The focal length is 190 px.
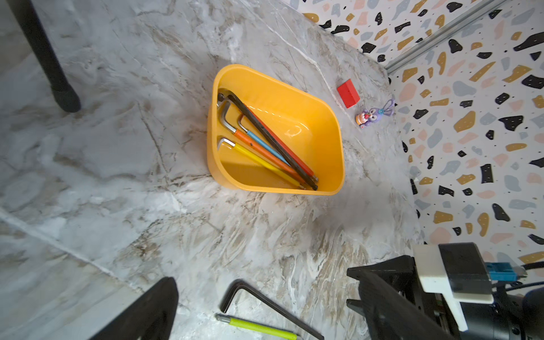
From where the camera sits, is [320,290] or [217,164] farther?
[320,290]

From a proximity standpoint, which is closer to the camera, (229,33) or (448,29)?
(229,33)

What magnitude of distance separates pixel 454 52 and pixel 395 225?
55.1 centimetres

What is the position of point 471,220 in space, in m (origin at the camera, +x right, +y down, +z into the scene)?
(0.627, 0.125, 0.589)

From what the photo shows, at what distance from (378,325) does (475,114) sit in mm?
793

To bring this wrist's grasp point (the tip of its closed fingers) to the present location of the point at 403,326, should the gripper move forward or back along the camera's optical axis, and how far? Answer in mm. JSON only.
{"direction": "back", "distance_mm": 30}

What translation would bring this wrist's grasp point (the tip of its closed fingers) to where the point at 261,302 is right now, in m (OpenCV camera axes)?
(-0.011, 0.122, 0.186)

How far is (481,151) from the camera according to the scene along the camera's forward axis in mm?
566

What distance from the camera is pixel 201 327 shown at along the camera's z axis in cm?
23.4

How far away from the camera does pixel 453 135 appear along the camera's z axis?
2.016ft

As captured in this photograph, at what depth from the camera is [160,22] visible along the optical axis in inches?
10.73

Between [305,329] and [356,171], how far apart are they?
33.7cm

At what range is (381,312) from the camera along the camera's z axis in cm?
7.8

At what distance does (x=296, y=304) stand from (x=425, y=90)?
0.78 meters

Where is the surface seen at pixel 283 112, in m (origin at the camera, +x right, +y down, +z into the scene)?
(0.027, -0.114, 0.359)

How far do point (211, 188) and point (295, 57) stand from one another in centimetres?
33.8

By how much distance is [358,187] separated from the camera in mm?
472

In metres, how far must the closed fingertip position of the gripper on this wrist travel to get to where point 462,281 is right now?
0.17

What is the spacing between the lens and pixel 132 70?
0.24 m

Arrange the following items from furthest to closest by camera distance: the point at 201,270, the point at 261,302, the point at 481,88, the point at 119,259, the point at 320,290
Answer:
1. the point at 481,88
2. the point at 320,290
3. the point at 261,302
4. the point at 201,270
5. the point at 119,259

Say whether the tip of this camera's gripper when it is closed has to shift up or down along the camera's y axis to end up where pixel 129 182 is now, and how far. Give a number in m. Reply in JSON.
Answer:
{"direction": "up", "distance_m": 0.045}

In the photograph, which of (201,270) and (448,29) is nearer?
(201,270)

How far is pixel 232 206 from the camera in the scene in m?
0.28

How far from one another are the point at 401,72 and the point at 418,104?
0.14 m

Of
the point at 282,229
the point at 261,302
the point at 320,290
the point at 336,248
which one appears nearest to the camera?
the point at 261,302

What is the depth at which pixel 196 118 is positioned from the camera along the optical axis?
0.907 feet

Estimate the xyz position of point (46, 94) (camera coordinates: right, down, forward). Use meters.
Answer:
(-0.227, -0.080, 0.195)
